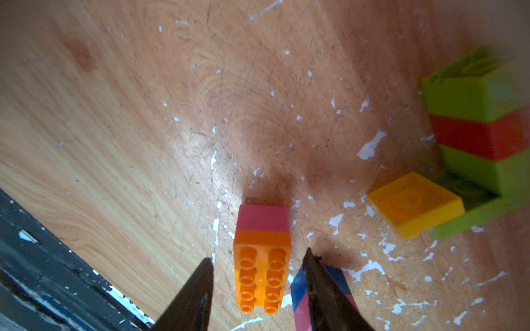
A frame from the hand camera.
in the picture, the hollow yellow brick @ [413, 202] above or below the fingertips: above
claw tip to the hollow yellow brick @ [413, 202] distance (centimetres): 8.9
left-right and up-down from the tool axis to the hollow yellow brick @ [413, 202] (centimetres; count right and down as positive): [8.4, -2.3]
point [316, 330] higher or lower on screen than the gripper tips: lower
